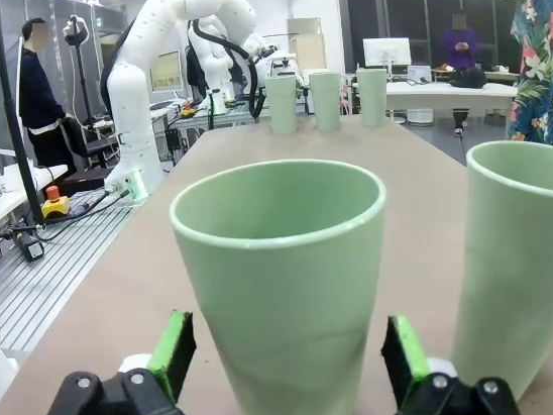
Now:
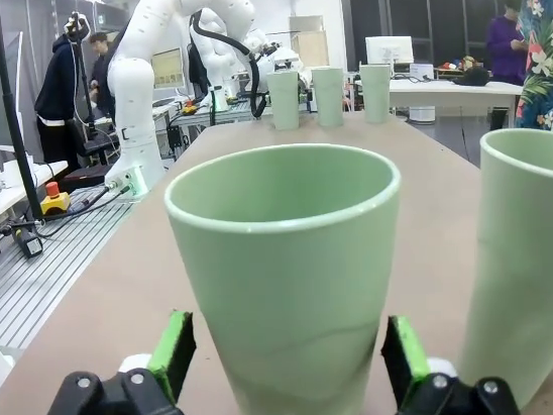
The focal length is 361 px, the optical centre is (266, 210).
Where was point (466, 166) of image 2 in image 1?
[461, 170]
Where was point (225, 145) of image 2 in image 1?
[224, 150]
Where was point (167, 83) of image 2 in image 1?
[165, 86]
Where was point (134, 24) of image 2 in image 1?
[135, 30]
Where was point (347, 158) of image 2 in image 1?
[339, 172]
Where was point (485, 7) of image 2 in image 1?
[483, 8]
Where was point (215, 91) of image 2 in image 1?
[213, 94]
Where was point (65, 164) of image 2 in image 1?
[64, 168]
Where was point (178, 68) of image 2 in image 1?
[176, 70]
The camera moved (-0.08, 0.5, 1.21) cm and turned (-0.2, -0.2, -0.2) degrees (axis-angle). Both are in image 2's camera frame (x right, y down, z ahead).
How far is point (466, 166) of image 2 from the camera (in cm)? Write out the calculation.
Match in image 1: (461, 170)
Lens distortion: too large to triangulate
Estimated depth ≈ 60.1 cm
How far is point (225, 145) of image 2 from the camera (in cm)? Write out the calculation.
Match in image 1: (224, 150)
Lens distortion: small
With the camera's turn undone = (224, 150) rotated by (0.2, 0.2, 0.2) degrees = (225, 149)
Parallax in y = 149 − 145 = 4 px, too small to triangulate
Estimated depth ≈ 91.2 cm
